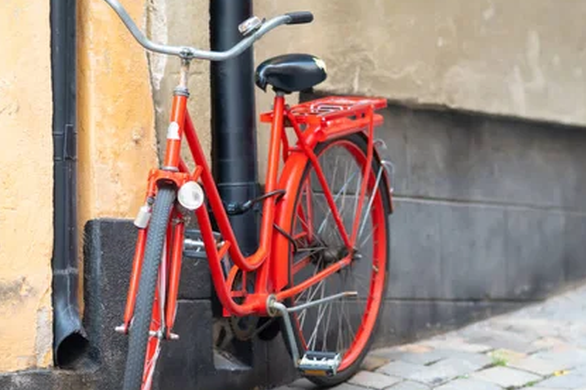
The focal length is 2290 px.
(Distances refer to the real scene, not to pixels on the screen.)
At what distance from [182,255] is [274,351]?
2001 millimetres

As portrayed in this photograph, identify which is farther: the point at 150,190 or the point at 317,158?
the point at 317,158

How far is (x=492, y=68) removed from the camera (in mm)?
12331

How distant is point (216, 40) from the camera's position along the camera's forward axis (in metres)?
9.55

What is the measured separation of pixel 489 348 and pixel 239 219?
2.26 meters

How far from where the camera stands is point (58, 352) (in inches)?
326

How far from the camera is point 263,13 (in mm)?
10047

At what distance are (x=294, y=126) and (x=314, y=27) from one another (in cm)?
139

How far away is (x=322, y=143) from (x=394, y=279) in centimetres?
192

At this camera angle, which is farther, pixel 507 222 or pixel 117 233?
pixel 507 222

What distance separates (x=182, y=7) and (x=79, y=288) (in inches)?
56.6

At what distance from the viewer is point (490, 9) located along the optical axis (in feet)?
40.5

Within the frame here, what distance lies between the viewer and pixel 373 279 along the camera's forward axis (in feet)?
34.4

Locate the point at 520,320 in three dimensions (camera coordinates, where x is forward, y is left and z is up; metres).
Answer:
(12.29, -1.22, -0.67)

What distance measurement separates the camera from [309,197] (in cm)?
955

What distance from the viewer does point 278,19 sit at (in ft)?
26.9

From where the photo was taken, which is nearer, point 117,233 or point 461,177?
point 117,233

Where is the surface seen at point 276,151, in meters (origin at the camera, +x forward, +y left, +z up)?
(9.03, 0.07, 0.17)

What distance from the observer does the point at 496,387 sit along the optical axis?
9974 millimetres

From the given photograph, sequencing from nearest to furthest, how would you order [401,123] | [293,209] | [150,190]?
[150,190], [293,209], [401,123]

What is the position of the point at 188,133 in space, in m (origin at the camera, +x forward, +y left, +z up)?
(8.03, 0.37, 0.21)

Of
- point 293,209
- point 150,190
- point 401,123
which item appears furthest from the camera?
point 401,123

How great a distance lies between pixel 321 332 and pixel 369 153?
85 centimetres
